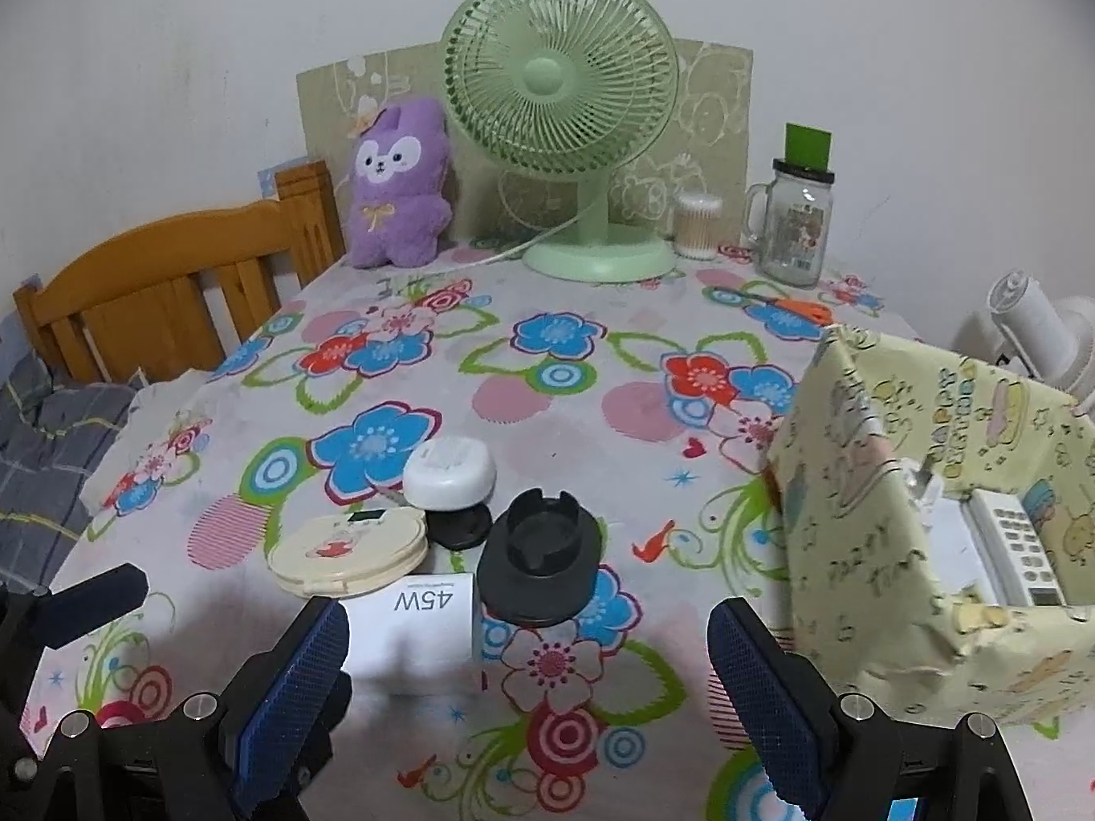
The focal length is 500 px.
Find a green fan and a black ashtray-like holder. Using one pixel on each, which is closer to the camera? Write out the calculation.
Green fan: pixel (563, 103), depth ≈ 32.6 cm
Black ashtray-like holder: pixel (539, 554), depth ≈ 21.6 cm
Comparison: 21.6 < 32.6
Closer: black ashtray-like holder
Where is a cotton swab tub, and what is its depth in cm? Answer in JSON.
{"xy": [697, 222], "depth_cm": 50.1}
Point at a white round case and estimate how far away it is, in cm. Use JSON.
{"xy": [448, 471], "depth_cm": 23.7}
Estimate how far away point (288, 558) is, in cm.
19.5
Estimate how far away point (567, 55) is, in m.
0.293
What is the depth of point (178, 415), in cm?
34.9
